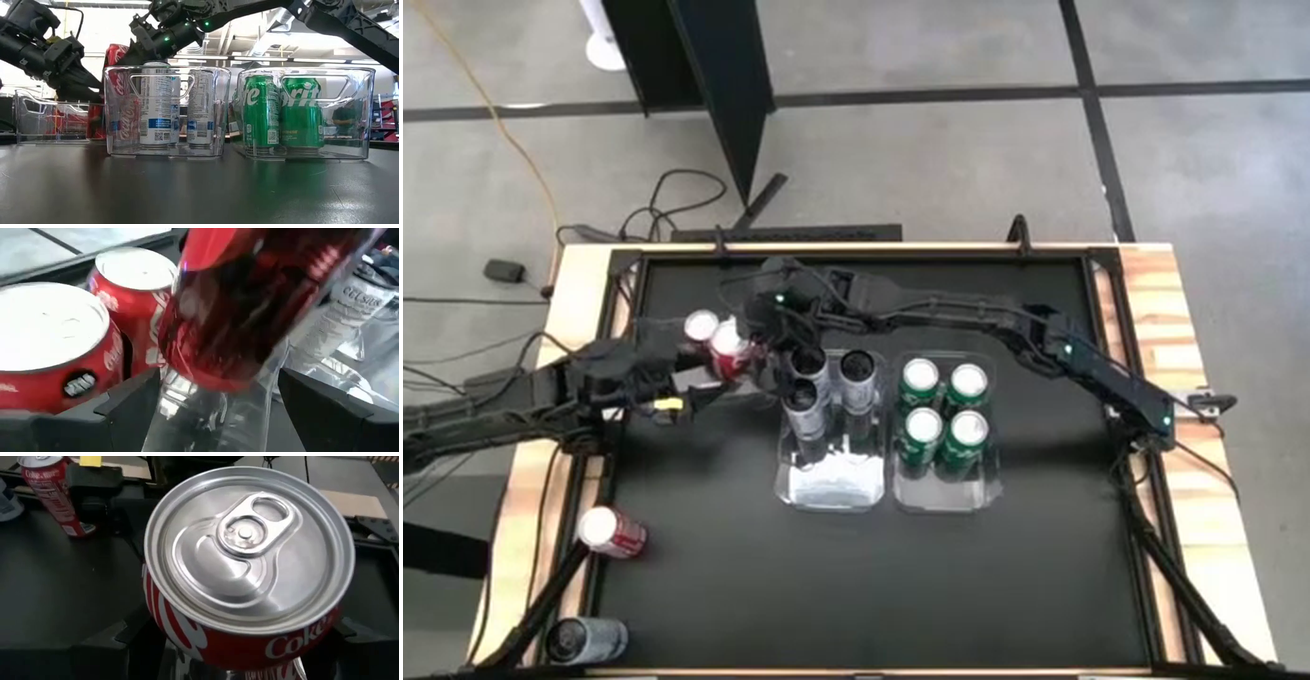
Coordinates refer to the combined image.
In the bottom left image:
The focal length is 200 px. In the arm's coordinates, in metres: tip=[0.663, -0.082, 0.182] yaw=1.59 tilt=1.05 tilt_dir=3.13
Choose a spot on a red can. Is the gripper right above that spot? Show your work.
Red can: pixel (250, 574)
Where the gripper would land: (222, 603)
Gap right in the picture: about 0.002 m
Gap up in the picture: about -0.017 m, after correcting for the viewing angle (in raw pixels, the point is above the landing spot)
Picture right, in the arm's axes = (cos(yaw), sin(yaw)) = (cos(1.59), sin(1.59)) = (-0.019, 1.000)
Picture up, in the arm's axes = (-sin(yaw), cos(yaw)) = (-1.000, -0.019)
Move = gap right * picture right + gap up * picture up = 0.002 * (-0.019, 1.000) + (-0.017) * (-1.000, -0.019) = (0.017, 0.002) m
New position = tip + move = (0.663, -0.082) + (0.017, 0.002) = (0.680, -0.080) m
Distance to move = sqrt(0.017^2 + 0.002^2) = 0.017 m
Lined up (within 0.02 m)? 0.017 < 0.02, so yes
